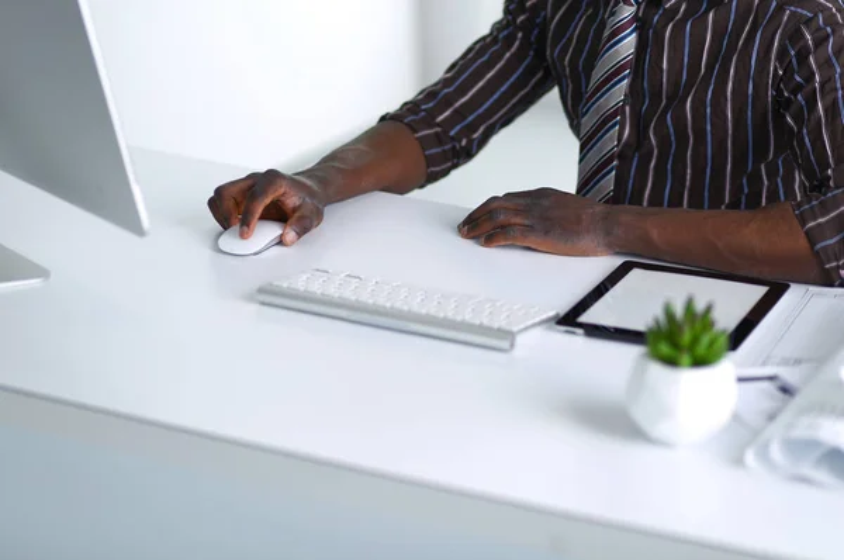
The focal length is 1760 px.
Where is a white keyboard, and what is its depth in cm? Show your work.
Location: (404, 308)
Edges: (260, 289), (553, 317)
Apparent size = √((553 - 260)² + (317 - 289)²) = 294 px
Real size ≈ 27.1 cm
Distance from the camera = focal length × real size / apparent size = 1760 × 27.1 / 294 = 162.2 cm
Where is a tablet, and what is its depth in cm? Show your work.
Location: (673, 286)
Edges: (557, 322), (785, 291)
Apparent size = √((785 - 557)² + (322 - 291)²) = 230 px
Real size ≈ 21.6 cm
Distance from the camera = focal length × real size / apparent size = 1760 × 21.6 / 230 = 165.3 cm
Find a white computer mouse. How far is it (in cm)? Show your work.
Location: (255, 241)
Edges: (220, 246), (283, 230)
Apparent size = √((283 - 220)² + (246 - 230)²) = 65 px
Real size ≈ 6.8 cm
Distance from the camera = focal length × real size / apparent size = 1760 × 6.8 / 65 = 184.1 cm
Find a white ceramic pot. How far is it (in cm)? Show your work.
Location: (681, 400)
Edges: (628, 401), (737, 397)
Apparent size = √((737 - 628)² + (401 - 397)²) = 109 px
Real size ≈ 8.6 cm
Distance from the camera = focal length × real size / apparent size = 1760 × 8.6 / 109 = 138.9 cm
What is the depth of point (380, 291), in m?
1.66
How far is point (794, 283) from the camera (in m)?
1.71
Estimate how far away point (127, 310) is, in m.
1.68
